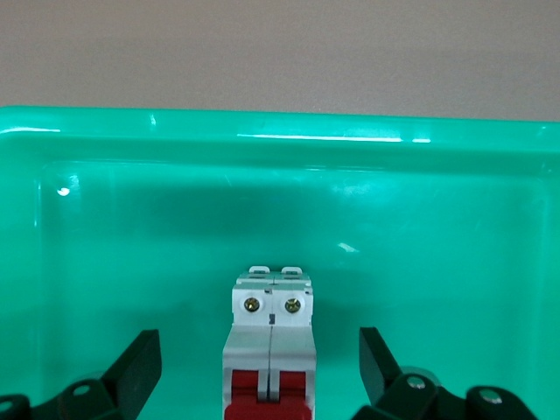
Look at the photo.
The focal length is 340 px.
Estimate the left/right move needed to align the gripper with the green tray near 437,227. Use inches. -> It comes to 3.8 inches to the right.
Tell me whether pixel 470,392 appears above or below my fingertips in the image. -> Pixel 470,392 appears below the fingertips in the image.
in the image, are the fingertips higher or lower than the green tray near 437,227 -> The fingertips are lower in the image.
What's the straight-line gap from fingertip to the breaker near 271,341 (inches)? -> It's 1.1 inches.
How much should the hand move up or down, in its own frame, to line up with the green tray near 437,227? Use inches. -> You'd move 1.9 inches up.
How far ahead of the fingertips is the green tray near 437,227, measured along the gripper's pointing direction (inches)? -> 1.1 inches ahead.
